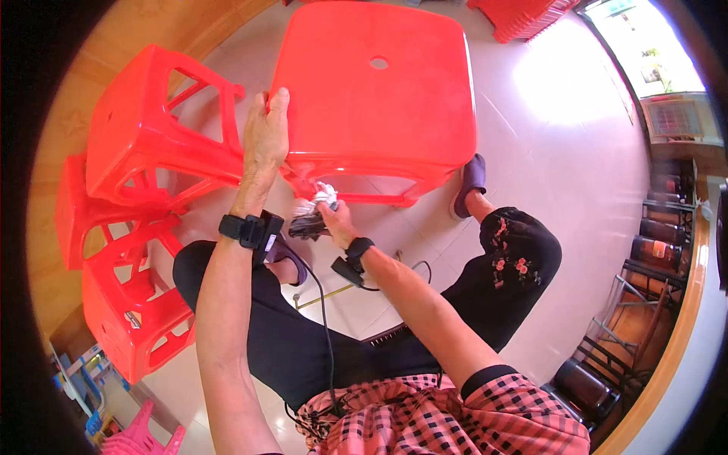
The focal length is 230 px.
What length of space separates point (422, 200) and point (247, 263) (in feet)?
1.974

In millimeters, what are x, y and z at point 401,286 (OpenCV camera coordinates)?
(31, 75, 354)

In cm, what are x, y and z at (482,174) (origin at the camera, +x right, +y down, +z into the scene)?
(33.6, -20.9, 70.5)

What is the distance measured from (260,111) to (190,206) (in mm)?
630

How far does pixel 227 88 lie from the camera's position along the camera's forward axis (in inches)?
18.47

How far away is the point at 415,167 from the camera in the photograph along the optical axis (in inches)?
12.68

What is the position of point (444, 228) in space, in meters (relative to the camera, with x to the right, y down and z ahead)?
(0.213, -0.032, 0.766)

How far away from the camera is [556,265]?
33.5 cm

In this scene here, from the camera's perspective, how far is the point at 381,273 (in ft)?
1.274

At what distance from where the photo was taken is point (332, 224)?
46.0 centimetres

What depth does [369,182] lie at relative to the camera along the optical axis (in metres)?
0.716

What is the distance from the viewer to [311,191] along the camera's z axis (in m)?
0.521

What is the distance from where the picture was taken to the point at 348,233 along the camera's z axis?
0.446 meters

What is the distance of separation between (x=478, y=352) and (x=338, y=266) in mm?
298

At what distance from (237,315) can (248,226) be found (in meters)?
0.096

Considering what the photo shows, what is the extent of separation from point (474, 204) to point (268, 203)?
60.8 cm

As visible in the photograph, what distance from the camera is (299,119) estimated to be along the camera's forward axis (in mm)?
247
